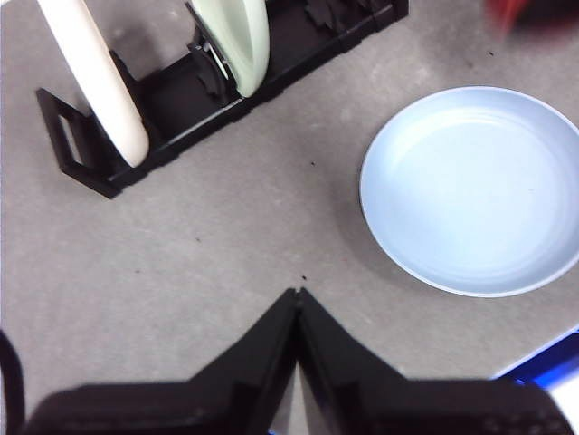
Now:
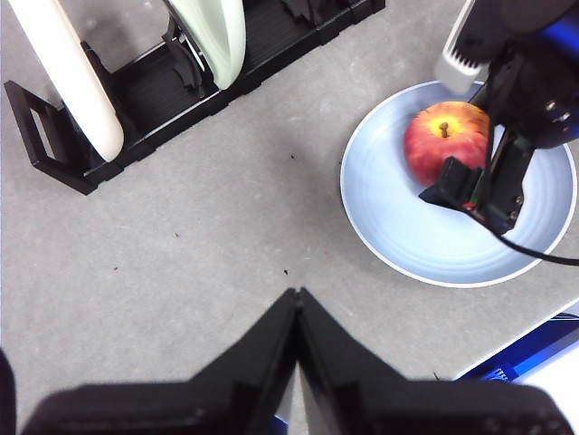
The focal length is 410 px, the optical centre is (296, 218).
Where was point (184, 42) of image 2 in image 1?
[208, 51]
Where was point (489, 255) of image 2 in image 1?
[513, 263]
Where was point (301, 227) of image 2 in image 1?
[320, 234]
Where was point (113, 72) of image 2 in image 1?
[139, 80]
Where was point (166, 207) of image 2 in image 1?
[187, 211]
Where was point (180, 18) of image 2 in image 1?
[205, 27]
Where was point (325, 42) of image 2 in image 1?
[347, 50]
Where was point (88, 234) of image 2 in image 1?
[112, 237]
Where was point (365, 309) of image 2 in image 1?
[384, 317]
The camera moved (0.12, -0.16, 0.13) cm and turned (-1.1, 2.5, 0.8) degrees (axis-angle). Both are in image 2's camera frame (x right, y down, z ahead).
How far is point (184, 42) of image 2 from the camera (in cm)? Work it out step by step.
Same point in image 1: (208, 51)
Lens distortion: small
Corrected for the turn = (208, 51) rotated by (1.1, -2.5, -0.8) degrees = (186, 41)
Disparity in x = 186 - 184 = 2 px, too small to triangulate
Estimated depth: about 48.1 cm
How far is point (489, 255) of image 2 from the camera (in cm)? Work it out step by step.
Same point in image 1: (513, 263)
Lens distortion: small
Corrected for the turn = (513, 263) rotated by (1.1, -2.5, -0.8) degrees = (491, 251)
Disparity in y = 251 - 255 = -4 px, too small to triangulate
Estimated depth: about 35.7 cm
